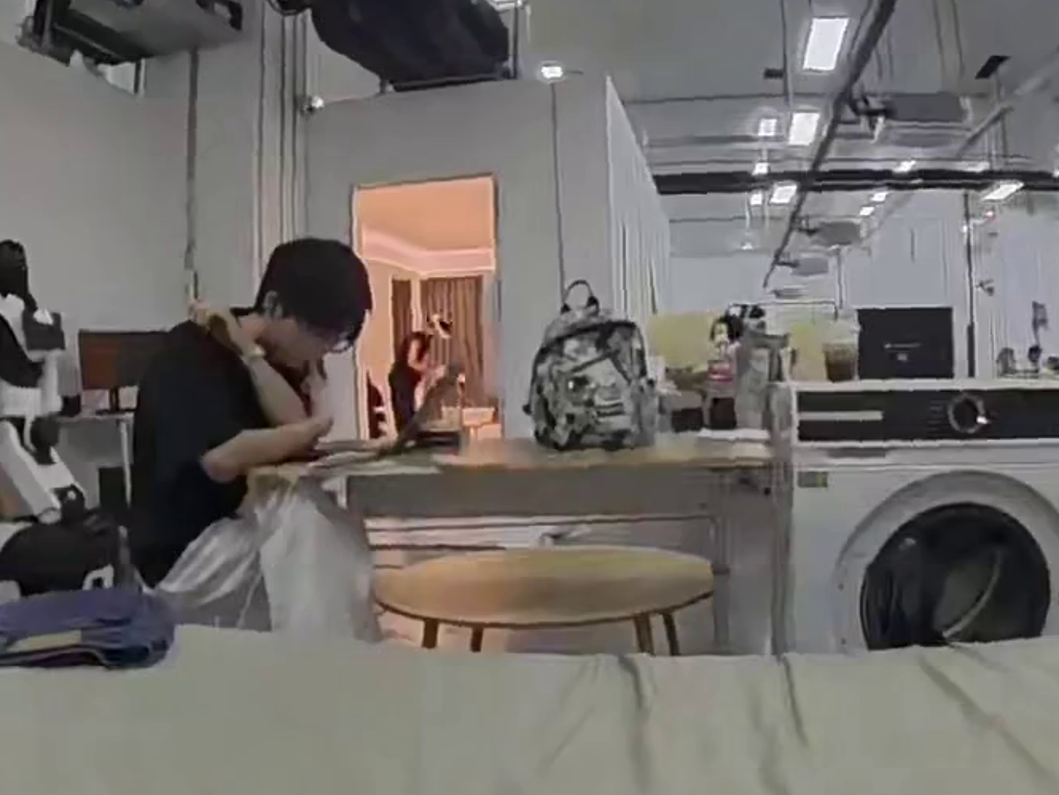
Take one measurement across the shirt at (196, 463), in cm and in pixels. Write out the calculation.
Actual span ≈ 42.0 cm
Opposite edges: (188, 546), (210, 333)
Span in pixels = √((210 - 188)² + (546 - 333)²) = 214 px
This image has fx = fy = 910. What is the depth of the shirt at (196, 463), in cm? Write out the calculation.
Depth = focal length × actual span / span in pixels = 910 × 42.0 / 214 = 178.6 cm
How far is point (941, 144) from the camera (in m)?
8.086
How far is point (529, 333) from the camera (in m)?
6.508
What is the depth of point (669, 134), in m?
8.681
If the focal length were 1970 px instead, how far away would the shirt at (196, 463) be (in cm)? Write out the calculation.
Depth = focal length × actual span / span in pixels = 1970 × 42.0 / 214 = 386.6 cm
